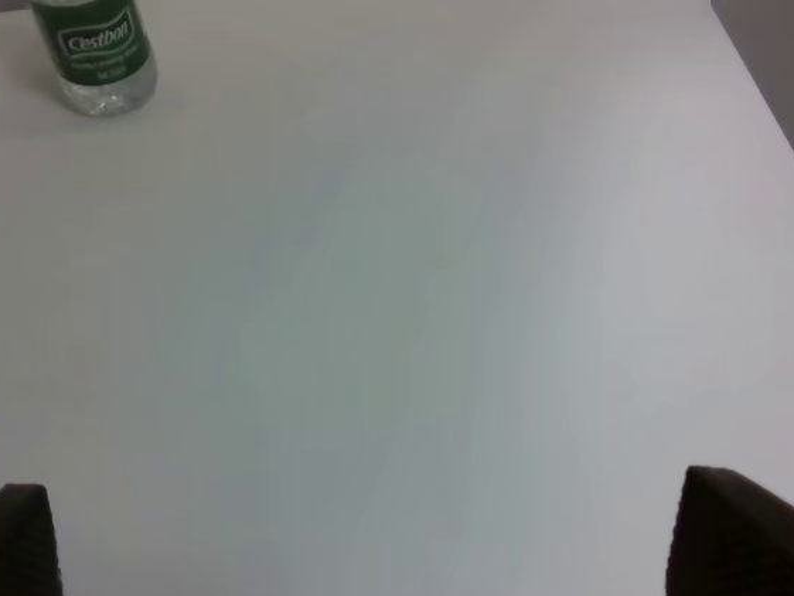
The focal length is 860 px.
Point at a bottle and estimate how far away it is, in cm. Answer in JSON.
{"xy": [96, 50], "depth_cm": 44.5}
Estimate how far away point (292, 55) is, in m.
0.513
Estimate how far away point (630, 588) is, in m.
0.323
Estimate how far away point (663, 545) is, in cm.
33.3
